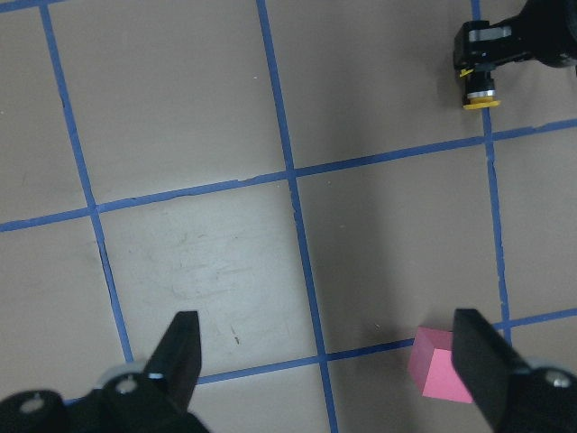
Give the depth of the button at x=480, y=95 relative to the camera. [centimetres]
45.8 centimetres
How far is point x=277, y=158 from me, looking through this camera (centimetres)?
49.5 centimetres
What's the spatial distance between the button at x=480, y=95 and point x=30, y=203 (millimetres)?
526 millimetres
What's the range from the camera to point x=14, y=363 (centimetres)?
52.1 centimetres
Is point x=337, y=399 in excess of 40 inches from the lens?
no
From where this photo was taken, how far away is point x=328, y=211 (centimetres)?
50.7 centimetres
